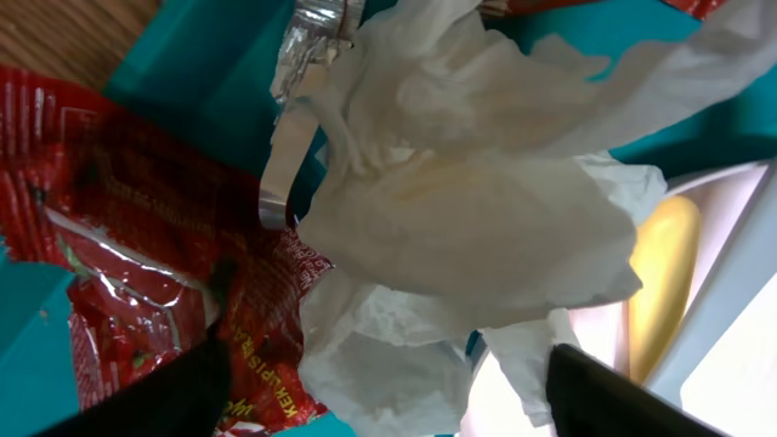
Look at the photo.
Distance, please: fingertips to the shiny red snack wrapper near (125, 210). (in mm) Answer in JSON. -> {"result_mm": 66}
